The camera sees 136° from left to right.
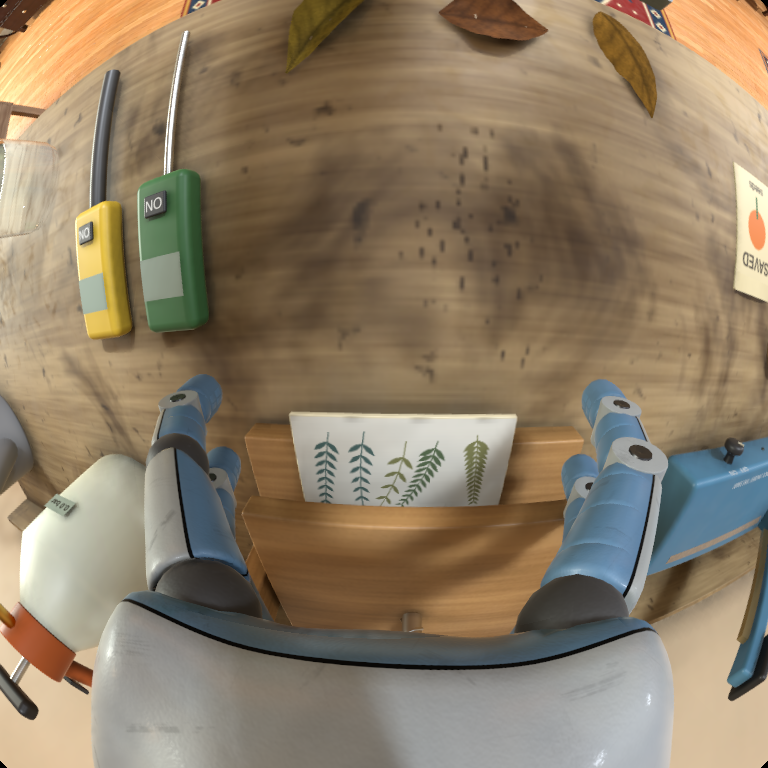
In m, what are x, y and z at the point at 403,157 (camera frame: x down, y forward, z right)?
(-0.121, 0.144, 0.010)

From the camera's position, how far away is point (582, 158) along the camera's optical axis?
0.433ft

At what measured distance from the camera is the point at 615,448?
67mm

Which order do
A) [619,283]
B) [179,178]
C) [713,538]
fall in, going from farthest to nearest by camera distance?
1. [713,538]
2. [619,283]
3. [179,178]

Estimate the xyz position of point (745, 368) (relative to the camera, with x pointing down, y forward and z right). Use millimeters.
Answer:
(-14, 165, 336)

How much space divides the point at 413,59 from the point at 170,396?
0.21 metres

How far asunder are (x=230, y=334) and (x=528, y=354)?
0.604 ft

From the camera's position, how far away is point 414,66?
0.12 meters

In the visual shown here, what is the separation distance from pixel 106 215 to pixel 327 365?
0.627ft

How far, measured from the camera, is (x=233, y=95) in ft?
0.42

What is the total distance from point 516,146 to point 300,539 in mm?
235

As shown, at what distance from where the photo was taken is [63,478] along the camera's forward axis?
279 mm

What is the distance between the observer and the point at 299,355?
7.50 inches

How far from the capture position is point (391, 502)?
198 mm

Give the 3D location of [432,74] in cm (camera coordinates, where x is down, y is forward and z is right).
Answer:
(-17.3, 12.1, 2.7)

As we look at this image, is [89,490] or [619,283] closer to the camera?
[619,283]

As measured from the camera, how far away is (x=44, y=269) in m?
0.17

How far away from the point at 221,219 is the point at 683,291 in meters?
0.31

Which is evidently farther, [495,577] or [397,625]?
[397,625]

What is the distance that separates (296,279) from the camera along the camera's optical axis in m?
0.17

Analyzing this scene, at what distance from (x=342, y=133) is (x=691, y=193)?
23.9 cm

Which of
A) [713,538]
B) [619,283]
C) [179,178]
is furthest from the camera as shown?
[713,538]

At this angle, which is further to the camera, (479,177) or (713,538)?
(713,538)
